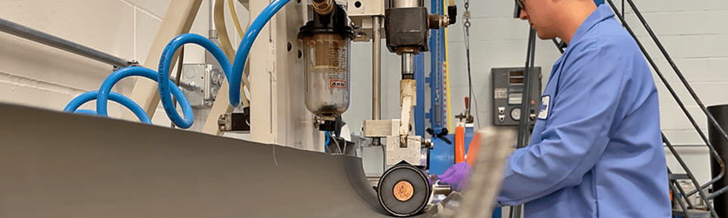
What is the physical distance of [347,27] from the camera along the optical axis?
0.93 meters

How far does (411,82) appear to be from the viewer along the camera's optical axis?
973 millimetres

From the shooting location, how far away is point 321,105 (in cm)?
95

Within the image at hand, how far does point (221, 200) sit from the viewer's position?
17.1 inches

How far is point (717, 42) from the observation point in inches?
145

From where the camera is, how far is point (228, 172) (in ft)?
1.50

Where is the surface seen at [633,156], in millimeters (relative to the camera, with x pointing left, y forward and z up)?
(-471, 976, -82)

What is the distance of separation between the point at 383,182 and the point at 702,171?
3.59m

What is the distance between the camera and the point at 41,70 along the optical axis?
3.63 feet

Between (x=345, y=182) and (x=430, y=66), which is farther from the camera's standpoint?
(x=430, y=66)

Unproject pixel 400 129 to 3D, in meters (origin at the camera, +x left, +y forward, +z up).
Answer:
(-0.06, 0.89, -0.03)

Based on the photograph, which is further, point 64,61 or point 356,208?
point 64,61

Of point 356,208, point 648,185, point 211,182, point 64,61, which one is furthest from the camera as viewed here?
point 64,61

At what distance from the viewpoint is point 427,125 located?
140 inches

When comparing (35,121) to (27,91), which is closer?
(35,121)

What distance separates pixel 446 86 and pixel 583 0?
106 inches

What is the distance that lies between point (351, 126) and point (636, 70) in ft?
8.14

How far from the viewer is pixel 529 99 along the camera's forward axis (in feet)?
7.76

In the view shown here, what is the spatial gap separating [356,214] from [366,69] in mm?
3117

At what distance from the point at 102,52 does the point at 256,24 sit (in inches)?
26.8

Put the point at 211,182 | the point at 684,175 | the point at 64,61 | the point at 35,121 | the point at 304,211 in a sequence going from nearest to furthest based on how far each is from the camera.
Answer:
the point at 35,121
the point at 211,182
the point at 304,211
the point at 64,61
the point at 684,175

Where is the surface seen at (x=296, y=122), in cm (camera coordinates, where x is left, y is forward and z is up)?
(11, 96, -2)

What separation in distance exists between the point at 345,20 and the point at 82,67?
0.67 m
